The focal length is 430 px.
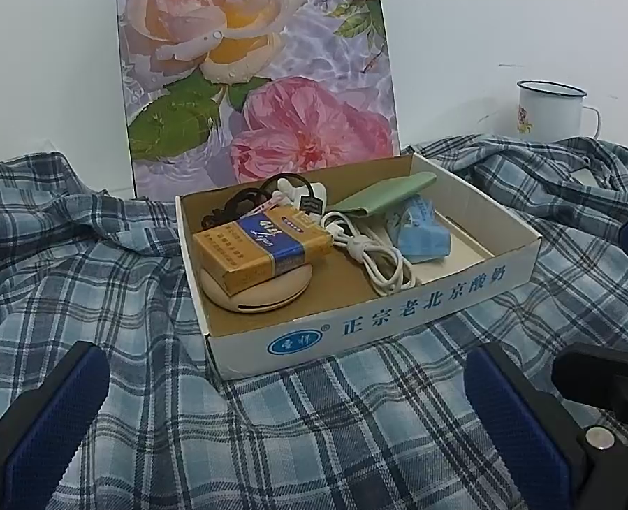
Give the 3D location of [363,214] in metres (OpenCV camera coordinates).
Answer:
(0.038, -0.031, 0.328)

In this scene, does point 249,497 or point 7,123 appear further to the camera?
point 7,123

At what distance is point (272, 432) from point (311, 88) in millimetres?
355

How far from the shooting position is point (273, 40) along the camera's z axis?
1.367 feet

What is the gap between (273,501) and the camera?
6.45 inches

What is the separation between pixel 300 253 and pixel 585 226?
0.861 ft

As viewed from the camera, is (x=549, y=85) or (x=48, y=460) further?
(x=549, y=85)

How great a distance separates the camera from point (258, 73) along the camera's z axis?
42.2 cm

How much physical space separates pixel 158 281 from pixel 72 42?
1.110ft

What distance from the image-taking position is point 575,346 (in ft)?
0.319

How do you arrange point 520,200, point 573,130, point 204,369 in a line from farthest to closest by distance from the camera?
1. point 573,130
2. point 520,200
3. point 204,369

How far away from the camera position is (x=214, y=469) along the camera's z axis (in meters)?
0.174

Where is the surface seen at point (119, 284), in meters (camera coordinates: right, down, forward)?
(-0.152, 0.025, 0.313)

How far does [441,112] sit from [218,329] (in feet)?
1.580

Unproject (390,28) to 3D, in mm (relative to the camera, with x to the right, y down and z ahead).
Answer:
(107, -301, 513)

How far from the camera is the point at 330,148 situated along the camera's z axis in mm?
453

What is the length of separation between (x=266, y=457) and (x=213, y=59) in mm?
385

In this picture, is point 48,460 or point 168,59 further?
point 168,59

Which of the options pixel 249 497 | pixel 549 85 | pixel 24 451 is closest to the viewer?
pixel 24 451

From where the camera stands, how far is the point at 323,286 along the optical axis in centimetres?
30.1

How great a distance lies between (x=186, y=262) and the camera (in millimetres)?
266

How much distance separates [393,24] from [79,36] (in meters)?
0.407

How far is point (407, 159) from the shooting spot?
0.418 metres
